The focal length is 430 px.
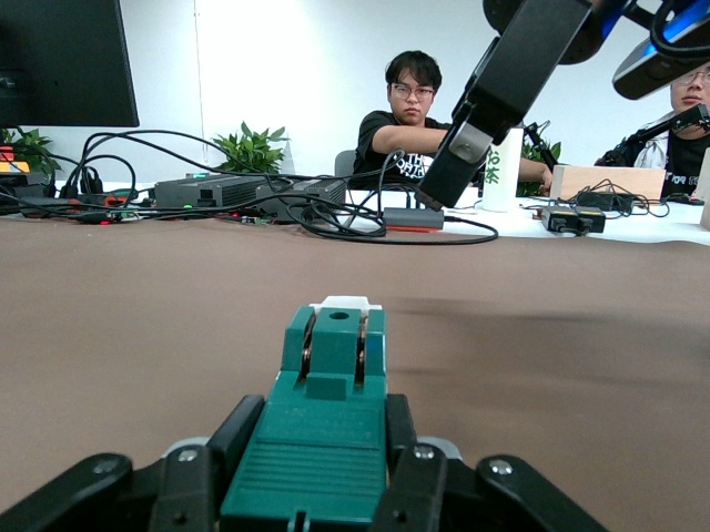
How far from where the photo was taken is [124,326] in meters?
0.288

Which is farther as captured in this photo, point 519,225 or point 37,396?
point 519,225

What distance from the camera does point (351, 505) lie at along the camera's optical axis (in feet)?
0.367

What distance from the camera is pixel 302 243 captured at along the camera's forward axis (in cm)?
54.0

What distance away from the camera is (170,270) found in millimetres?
414

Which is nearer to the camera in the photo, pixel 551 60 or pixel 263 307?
pixel 551 60

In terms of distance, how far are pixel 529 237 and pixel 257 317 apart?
444mm

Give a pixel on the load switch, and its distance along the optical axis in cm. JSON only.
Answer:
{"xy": [333, 431], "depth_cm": 13.8}

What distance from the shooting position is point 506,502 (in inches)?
3.81

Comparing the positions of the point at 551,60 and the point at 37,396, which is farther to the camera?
the point at 551,60

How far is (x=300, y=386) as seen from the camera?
0.162 metres

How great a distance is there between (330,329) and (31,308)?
0.268 m

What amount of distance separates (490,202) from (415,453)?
2.964 feet

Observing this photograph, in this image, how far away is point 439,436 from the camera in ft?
0.615

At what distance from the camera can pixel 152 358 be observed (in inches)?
9.72

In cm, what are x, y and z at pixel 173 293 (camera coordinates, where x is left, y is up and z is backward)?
(15.2, -1.8, -35.3)

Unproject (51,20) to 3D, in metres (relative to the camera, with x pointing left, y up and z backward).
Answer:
(0.517, 0.423, -0.722)

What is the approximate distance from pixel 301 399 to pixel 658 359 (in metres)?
0.232
